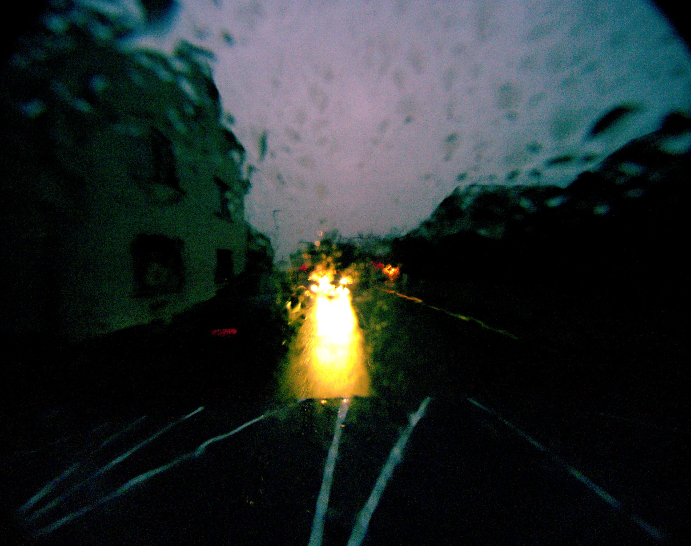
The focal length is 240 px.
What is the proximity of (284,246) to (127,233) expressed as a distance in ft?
106

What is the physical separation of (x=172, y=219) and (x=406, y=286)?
16.5 meters

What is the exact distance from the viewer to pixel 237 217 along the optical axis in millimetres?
11231

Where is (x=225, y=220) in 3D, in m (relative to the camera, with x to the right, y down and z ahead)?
(-4.96, -2.26, 9.95)

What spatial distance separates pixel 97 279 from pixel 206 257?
3.86m

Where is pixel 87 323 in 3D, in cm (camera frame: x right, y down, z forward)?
(-479, 88, 448)

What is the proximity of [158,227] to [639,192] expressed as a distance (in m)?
11.4

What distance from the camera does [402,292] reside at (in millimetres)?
19602

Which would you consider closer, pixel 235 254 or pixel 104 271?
pixel 104 271

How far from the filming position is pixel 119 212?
5.16 metres

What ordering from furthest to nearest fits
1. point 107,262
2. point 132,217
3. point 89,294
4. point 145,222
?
point 145,222 > point 132,217 > point 107,262 > point 89,294

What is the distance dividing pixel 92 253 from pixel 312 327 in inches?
209

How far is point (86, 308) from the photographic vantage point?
4476 millimetres

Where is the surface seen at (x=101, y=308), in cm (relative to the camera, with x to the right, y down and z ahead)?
(-481, 65, 476)

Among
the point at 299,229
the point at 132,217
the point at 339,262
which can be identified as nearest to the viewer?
the point at 132,217

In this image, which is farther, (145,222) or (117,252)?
(145,222)

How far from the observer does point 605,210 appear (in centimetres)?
515

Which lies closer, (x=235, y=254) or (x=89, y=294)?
(x=89, y=294)

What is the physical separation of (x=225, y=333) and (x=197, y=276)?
443cm

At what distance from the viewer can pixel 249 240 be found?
3234 cm

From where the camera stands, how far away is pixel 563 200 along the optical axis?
1550 cm

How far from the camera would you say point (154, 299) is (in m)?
6.15

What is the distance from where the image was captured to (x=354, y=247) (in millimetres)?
38535
